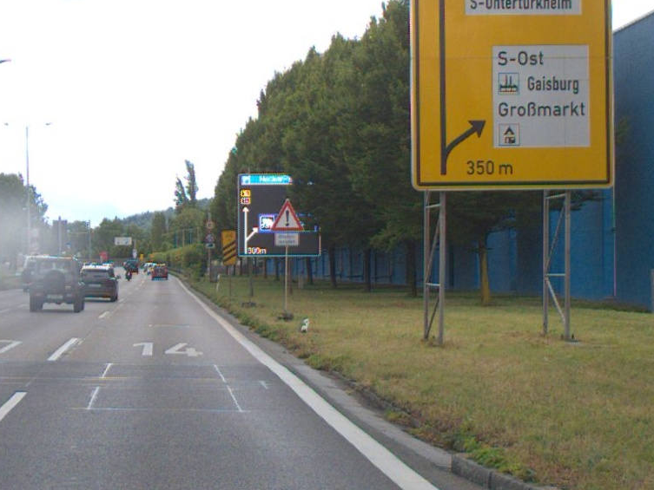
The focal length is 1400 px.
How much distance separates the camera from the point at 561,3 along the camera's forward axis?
75.6ft

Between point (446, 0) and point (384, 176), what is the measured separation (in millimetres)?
20756

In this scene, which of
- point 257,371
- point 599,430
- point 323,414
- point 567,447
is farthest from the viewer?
point 257,371

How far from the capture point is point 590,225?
167 feet

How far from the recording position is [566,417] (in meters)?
12.2

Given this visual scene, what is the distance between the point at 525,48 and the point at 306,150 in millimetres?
33433

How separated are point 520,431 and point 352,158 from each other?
111ft

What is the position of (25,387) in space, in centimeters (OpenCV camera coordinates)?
(-366, 166, 1680)

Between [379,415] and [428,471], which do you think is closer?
[428,471]

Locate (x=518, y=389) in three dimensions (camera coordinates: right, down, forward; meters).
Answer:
(2.06, 1.50, 15.44)

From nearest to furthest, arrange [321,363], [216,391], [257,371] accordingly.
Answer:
[216,391]
[257,371]
[321,363]

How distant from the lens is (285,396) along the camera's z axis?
16414mm

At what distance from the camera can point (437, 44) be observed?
22.7 m

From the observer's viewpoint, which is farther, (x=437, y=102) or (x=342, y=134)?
(x=342, y=134)

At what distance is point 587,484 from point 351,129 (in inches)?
1440

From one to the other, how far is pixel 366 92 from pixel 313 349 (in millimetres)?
20373

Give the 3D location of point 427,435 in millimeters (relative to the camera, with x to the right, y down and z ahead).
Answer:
(931, 1698, 13165)

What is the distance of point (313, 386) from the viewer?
1775 cm

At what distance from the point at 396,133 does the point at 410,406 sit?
28.0 meters

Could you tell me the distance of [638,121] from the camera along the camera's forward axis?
45696mm

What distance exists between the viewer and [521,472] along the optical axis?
31.8 ft

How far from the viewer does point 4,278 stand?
77695 millimetres

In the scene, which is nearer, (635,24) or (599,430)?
(599,430)
